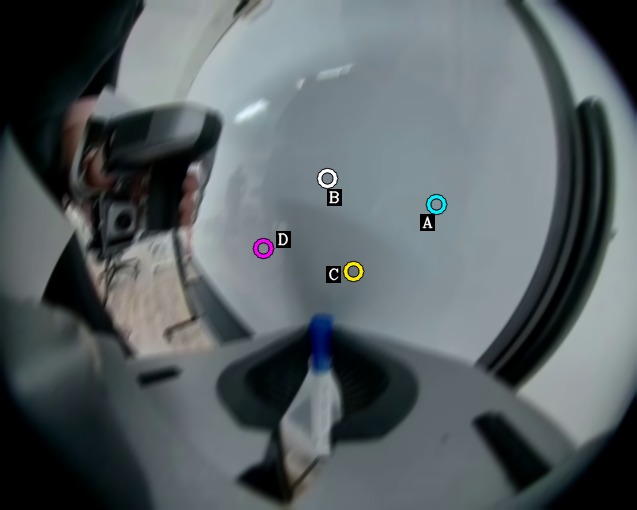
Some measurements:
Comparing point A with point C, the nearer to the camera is point A.
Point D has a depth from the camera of 15 cm.
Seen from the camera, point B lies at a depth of 10 cm.
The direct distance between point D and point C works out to 10 cm.
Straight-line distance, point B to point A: 7 cm.
